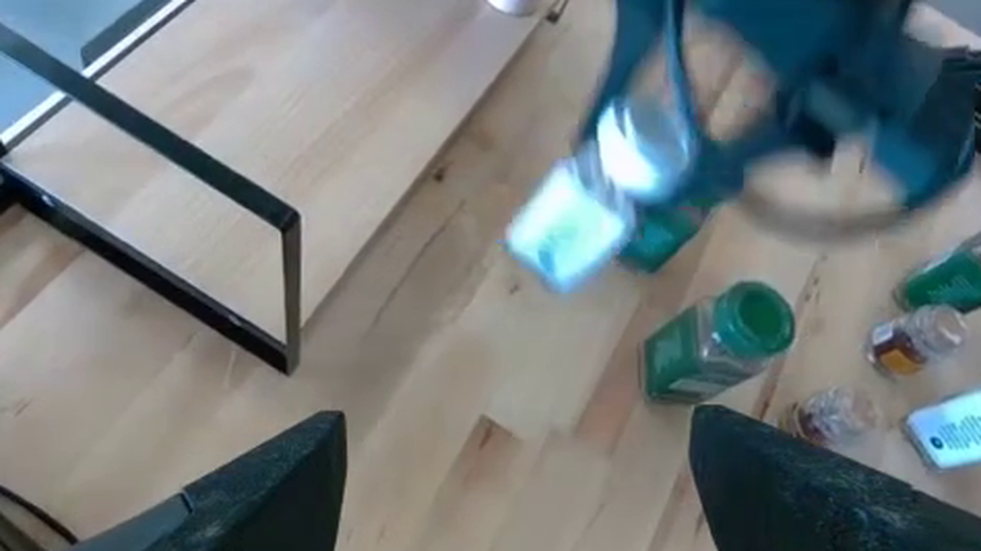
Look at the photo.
- Sweeping left in the camera image, does the gripper travel toward or away from the dark-lidded jar at (719, 343)?
- away from
- Is it true that the dark-lidded jar at (719, 343) is anywhere but the left half of the image?
- yes
